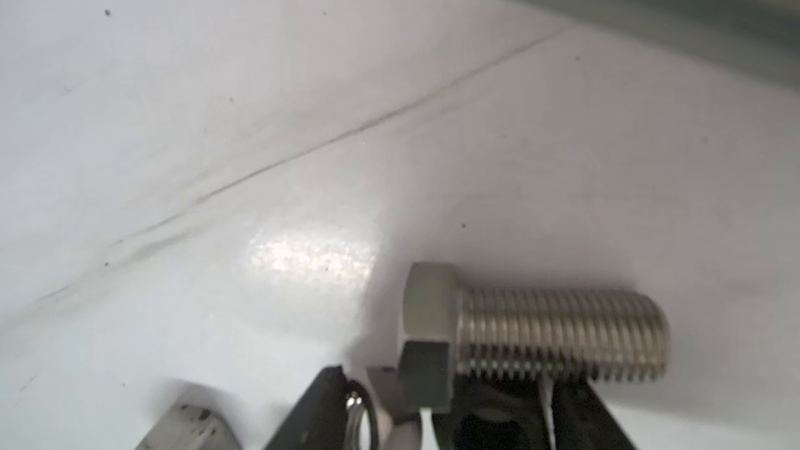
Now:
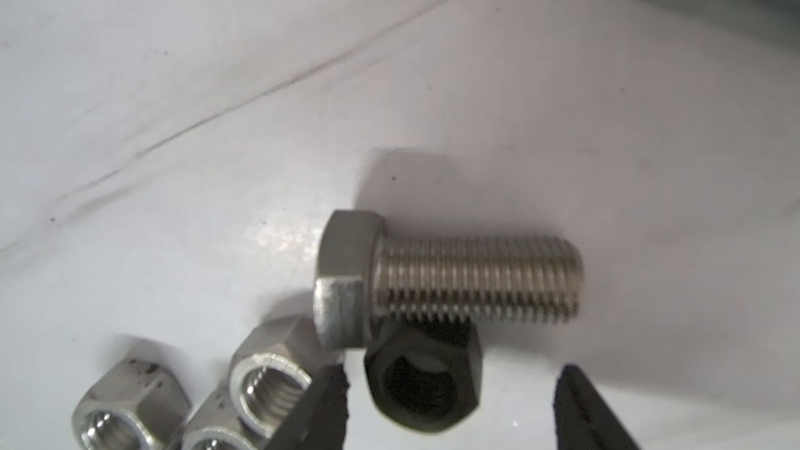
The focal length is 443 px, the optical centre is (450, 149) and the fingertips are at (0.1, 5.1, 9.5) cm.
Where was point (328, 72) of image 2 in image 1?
[400, 119]
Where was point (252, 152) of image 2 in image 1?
[317, 199]
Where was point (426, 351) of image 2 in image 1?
[497, 404]
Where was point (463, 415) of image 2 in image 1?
out of view
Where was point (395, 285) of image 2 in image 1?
[476, 340]
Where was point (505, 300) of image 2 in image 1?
[590, 359]
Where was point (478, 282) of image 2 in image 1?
[562, 340]
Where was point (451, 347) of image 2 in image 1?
[522, 399]
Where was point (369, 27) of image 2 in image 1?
[443, 75]
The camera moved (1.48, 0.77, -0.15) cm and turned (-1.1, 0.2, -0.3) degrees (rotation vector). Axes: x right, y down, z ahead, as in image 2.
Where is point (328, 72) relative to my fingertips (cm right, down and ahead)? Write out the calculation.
Same point in image 1: (400, 119)
Lens distortion: small
Without the rotation = (400, 119) rotated by (1.1, -0.2, 0.3) degrees = (399, 110)
Shift in x = 399 - 328 = 71 px
Pixels from centre = 399 - 450 = -51 px
Depth = (focal length * move right - pixels from centre * move ahead) / shift = (443 * 1.48 - (-51) * (-0.15)) / 71 = (655.64 - 7.65) / 71 = 647.99 / 71 = 9.1 cm
Right of the camera = (x - centre x) * depth / focal length = (328 - 450) * 9.1 / 443 = -2.5 cm
Down from the camera = (y - centre y) * depth / focal length = (72 - 149) * 9.1 / 443 = -1.6 cm
From the fingertips = (right, down, depth) - fingertips = (-2.5, -1.6, 9.1) - (0.1, 5.1, 9.5) = (-2.6, -6.7, -0.4) cm
Between the fingers? no
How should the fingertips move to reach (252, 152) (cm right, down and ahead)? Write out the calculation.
Same point in image 1: (317, 199)
Lens distortion: small
Without the rotation = (317, 199) rotated by (1.1, -0.2, 0.3) degrees = (315, 190)
Shift in x = 315 - 252 = 63 px
Pixels from centre = 315 - 450 = -135 px
Depth = (focal length * move right - pixels from centre * move ahead) / shift = (443 * 1.48 - (-135) * (-0.15)) / 63 = (655.64 - 20.25) / 63 = 635.39 / 63 = 10.1 cm
Right of the camera = (x - centre x) * depth / focal length = (252 - 450) * 10.1 / 443 = -4.5 cm
Down from the camera = (y - centre y) * depth / focal length = (152 - 149) * 10.1 / 443 = 0.1 cm
From the fingertips = (right, down, depth) - fingertips = (-4.5, 0.1, 10.1) - (0.1, 5.1, 9.5) = (-4.6, -5.0, 0.6) cm
Between the fingers? no
